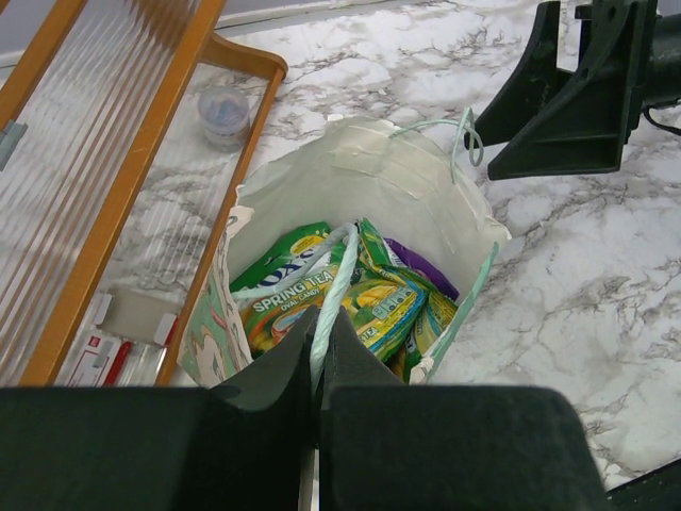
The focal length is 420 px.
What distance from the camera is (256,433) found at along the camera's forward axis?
0.152ft

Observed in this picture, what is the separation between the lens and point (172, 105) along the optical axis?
1.198 feet

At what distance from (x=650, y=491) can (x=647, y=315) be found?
0.658ft

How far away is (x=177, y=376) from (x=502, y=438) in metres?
0.471

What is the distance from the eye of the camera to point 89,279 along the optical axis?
0.313 meters

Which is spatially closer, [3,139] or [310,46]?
[3,139]

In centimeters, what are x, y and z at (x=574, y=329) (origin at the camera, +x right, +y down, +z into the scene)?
(28.0, 8.3, 50.5)

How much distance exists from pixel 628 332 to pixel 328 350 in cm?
54.6

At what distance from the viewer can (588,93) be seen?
10.15 inches

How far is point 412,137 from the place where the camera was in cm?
32.7

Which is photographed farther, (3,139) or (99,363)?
(99,363)

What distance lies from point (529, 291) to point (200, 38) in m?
0.458

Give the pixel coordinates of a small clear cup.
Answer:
[225,110]

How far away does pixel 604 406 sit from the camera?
48.0 centimetres

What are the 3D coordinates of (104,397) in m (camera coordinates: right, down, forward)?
(-0.019, 0.011, 0.033)

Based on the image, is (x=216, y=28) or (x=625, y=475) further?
(x=216, y=28)

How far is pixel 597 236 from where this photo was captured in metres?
0.546

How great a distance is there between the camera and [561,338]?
500 millimetres
